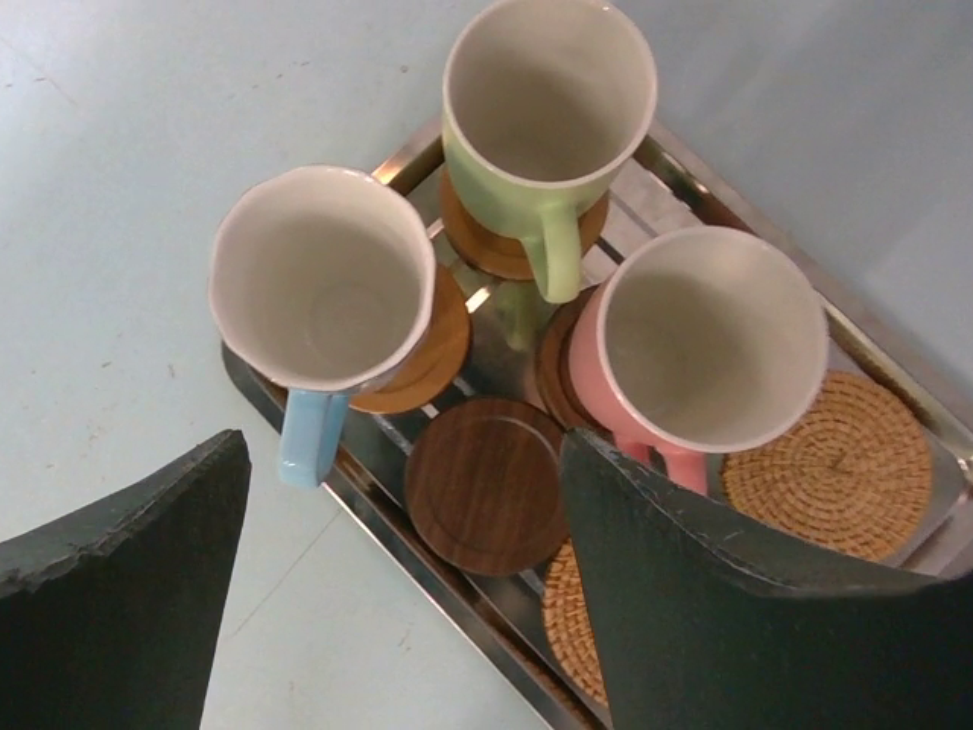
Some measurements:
Q1. An arrow drawn on the photo from the pink cup at (701, 333) to the light green cup at (549, 69) points which way horizontally, right or left?
A1. left

Q2. After the wrist spins the camera 360 degrees about its viewing axis, where does the tan wooden coaster at (832, 485) appear, right or left?
A2. right

Q3. Is it accurate to tell a viewer of this photo that the pink cup at (701, 333) sits on the right side of the light green cup at (549, 69)?
A3. yes

